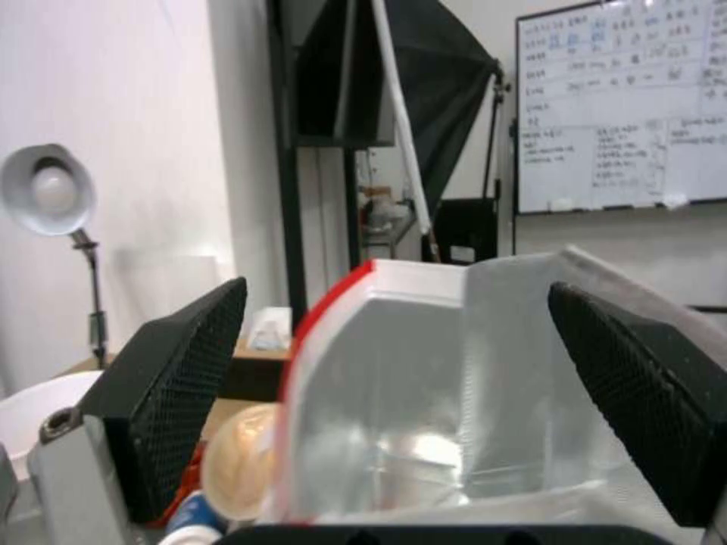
### depth of pixel (395, 159)
I need it in m.
approx. 2.57 m

### Give an estimate of the distance between pixel (395, 159) and pixel (630, 252). I need it in m.
approx. 1.66 m

### What is the Euclidean distance between pixel (536, 210) and pixel (23, 243), in m?
approx. 2.41 m

### I'd like the distance from the camera to pixel (202, 50). I need it in m.
approx. 0.78 m

### What's the camera depth reading for pixel (477, 63), in m?
approx. 1.21 m

### What depth would a depth sensor at the camera report for pixel (23, 243), in m?
approx. 1.03 m

### In the actual world, pixel (202, 50) is how far from pixel (477, 63), in m?
approx. 0.86 m

### Range to pixel (536, 210), in m?
approx. 2.29 m

